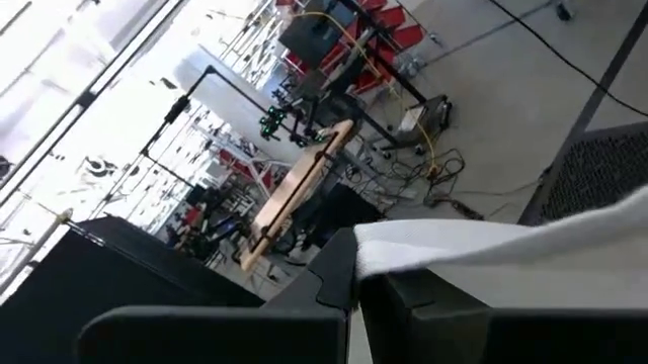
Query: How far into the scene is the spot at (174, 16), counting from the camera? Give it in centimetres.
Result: 357 cm
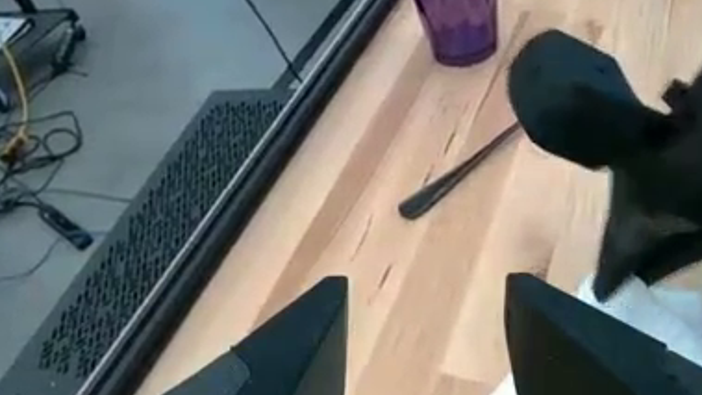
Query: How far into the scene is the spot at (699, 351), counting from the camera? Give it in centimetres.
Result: 29 cm
